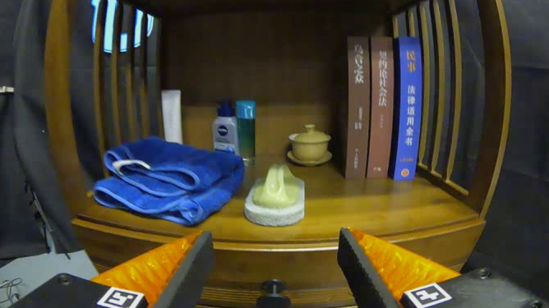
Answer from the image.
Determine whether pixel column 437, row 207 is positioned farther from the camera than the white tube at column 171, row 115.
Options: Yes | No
No
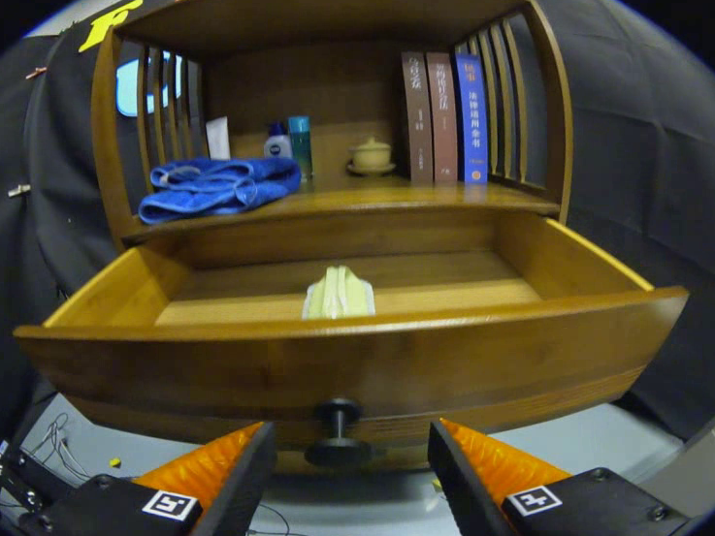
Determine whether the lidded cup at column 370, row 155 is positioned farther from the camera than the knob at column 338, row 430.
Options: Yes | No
Yes
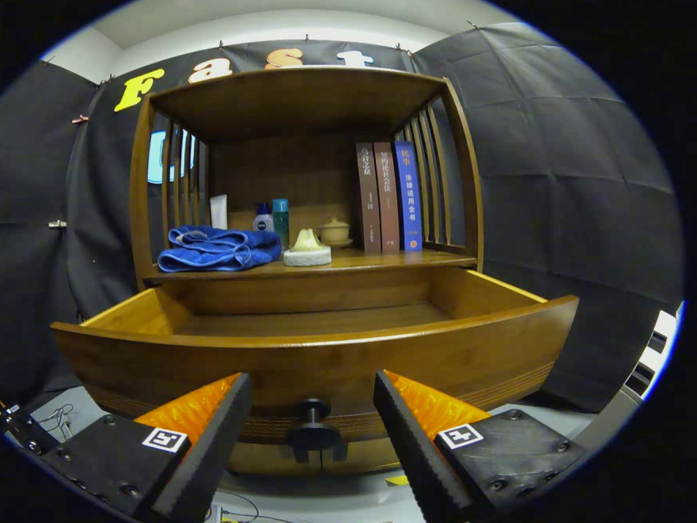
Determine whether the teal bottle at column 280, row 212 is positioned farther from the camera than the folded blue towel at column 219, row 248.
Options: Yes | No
Yes
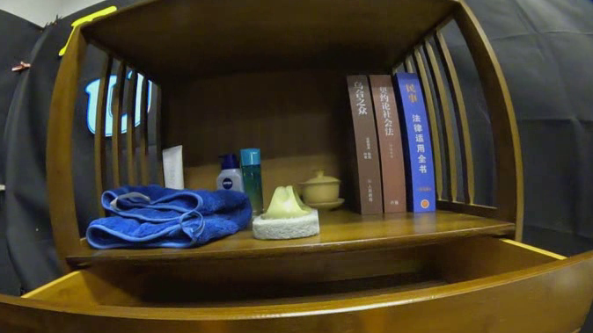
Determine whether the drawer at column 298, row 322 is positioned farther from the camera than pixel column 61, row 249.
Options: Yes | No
No
